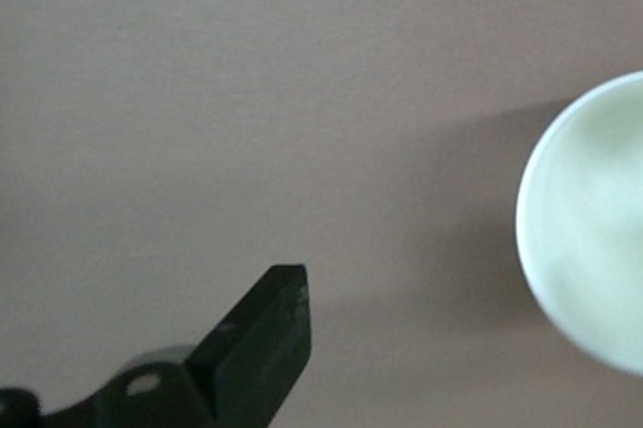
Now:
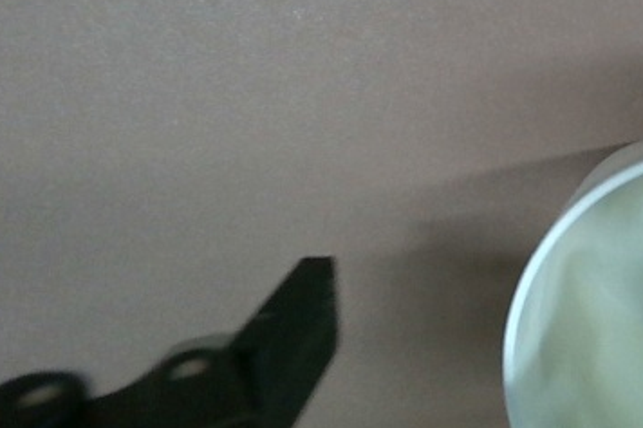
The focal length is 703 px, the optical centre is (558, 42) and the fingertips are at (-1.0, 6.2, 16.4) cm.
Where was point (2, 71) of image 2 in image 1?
[121, 34]
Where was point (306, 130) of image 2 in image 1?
[358, 80]
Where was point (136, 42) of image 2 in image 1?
[225, 11]
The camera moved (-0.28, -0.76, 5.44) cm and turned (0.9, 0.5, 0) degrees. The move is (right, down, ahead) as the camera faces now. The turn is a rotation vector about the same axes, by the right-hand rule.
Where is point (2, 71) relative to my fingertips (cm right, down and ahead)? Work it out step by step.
In image 1: (121, 34)
Lens distortion: small
Corrected for the turn = (121, 34) rotated by (-0.9, -0.5, 0) degrees = (112, 45)
Disparity in x = 112 - 2 = 110 px
Pixels from centre = 112 - 558 = -446 px
Depth = (focal length × move right - pixels from centre × move ahead) / disparity = (703 × (-0.28) - (-446) × 5.44) / 110 = (-196.84 - (-2426.24)) / 110 = 2229.4 / 110 = 20.3 cm
Right of the camera ≈ -16.3 cm
Down from the camera ≈ 0.9 cm
Offset = (right, down, depth) - fingertips = (-16.3, 0.9, 20.3) - (-1.0, 6.2, 16.4) = (-15.3, -5.3, 3.9) cm
Between the fingers? no
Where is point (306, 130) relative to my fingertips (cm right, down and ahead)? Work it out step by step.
In image 1: (358, 80)
Lens distortion: small
Corrected for the turn = (358, 80) rotated by (-0.9, -0.5, 0) degrees = (351, 91)
Disparity in x = 351 - 306 = 45 px
Pixels from centre = 351 - 558 = -207 px
Depth = (focal length × move right - pixels from centre × move ahead) / disparity = (703 × (-0.28) - (-207) × 5.44) / 45 = (-196.84 - (-1126.08)) / 45 = 929.24 / 45 = 20.6 cm
Right of the camera = (x - centre x) × depth / focal length = (306 - 558) × 20.6 / 703 = -7.4 cm
Down from the camera = (y - centre y) × depth / focal length = (130 - 42) × 20.6 / 703 = 2.6 cm
Offset = (right, down, depth) - fingertips = (-7.4, 2.6, 20.6) - (-1.0, 6.2, 16.4) = (-6.4, -3.6, 4.2) cm
Between the fingers? no
